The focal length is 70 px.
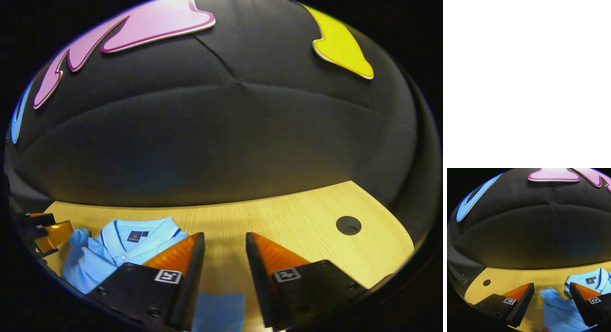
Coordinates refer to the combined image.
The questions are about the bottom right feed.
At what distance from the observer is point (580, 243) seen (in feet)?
0.58

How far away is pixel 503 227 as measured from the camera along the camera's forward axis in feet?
0.64

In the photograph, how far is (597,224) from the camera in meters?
0.12

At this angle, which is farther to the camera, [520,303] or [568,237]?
[568,237]

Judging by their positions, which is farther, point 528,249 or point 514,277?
point 514,277

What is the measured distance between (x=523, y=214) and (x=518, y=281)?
295 mm

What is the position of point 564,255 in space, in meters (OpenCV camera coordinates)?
(0.120, 0.021, 0.223)

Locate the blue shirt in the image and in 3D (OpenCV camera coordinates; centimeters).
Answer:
(602, 283), at (23.7, 13.7, 12.8)

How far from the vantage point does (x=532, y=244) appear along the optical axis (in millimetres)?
218

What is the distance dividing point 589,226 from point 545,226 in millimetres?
121

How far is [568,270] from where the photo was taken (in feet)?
0.86

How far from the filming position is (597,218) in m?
0.11

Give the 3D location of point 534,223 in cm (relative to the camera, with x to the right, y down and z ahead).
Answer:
(1.0, -7.4, 17.1)

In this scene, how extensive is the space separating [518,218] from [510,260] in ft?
0.65

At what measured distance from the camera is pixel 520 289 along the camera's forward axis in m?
0.11

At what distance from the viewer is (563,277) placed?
0.811ft

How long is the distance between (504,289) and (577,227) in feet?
1.27

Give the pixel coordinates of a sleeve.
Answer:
[551, 297]

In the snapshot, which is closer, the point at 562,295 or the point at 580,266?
the point at 562,295
